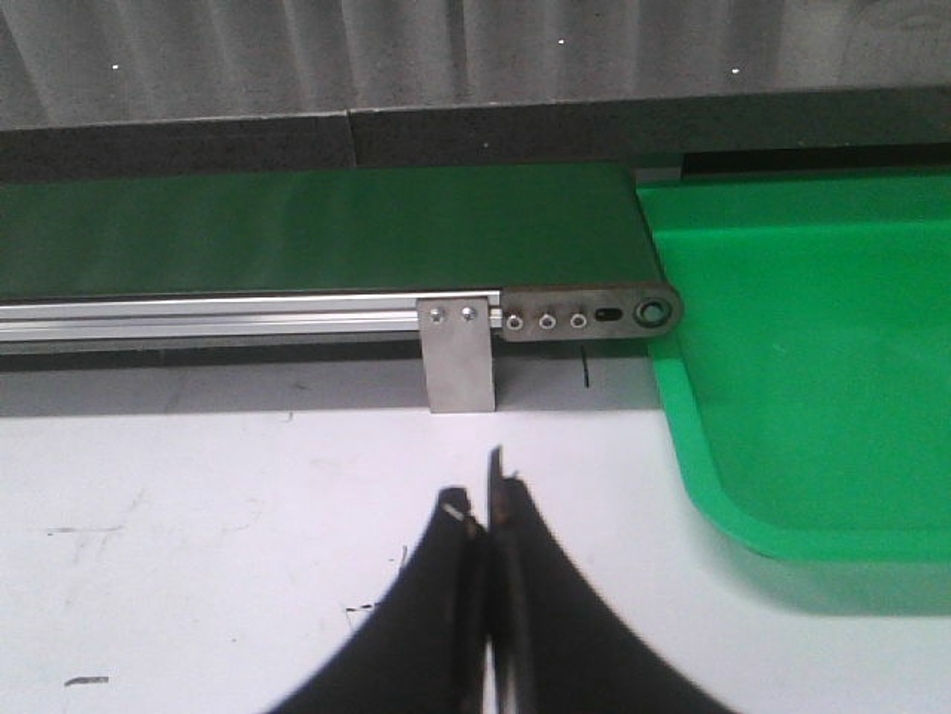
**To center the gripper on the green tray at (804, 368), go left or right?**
Right.

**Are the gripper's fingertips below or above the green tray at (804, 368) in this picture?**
Below.

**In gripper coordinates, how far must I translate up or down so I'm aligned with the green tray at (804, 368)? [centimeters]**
Down 7.6 cm.

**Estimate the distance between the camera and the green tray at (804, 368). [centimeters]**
Around 37.9 cm.

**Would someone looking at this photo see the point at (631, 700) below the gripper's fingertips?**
Yes.

